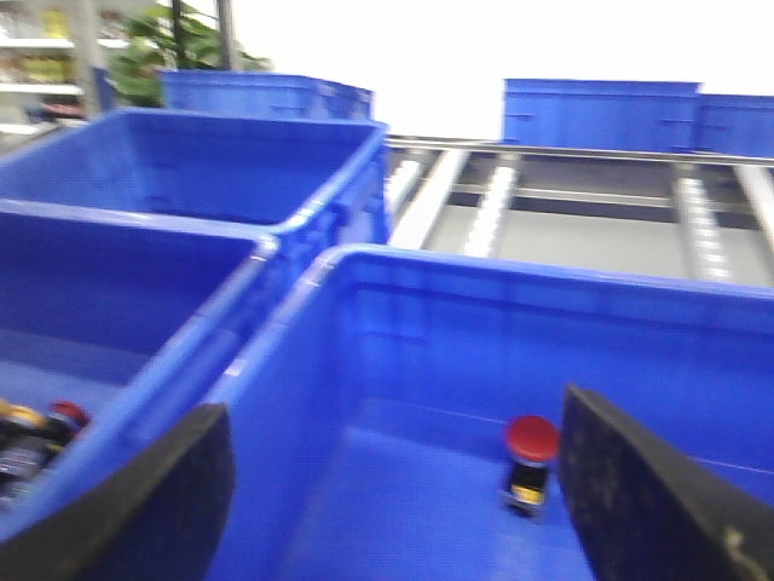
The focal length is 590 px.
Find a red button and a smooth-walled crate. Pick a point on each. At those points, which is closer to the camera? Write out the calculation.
Red button: at (530, 435), depth ≈ 42.3 cm
Smooth-walled crate: at (272, 96), depth ≈ 155.4 cm
Depths: 42.3 < 155.4
Closer: red button
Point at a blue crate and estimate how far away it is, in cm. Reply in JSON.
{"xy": [633, 115], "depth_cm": 137.9}
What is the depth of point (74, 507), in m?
0.079
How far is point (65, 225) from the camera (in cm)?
56.8
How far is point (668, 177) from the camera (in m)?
1.033
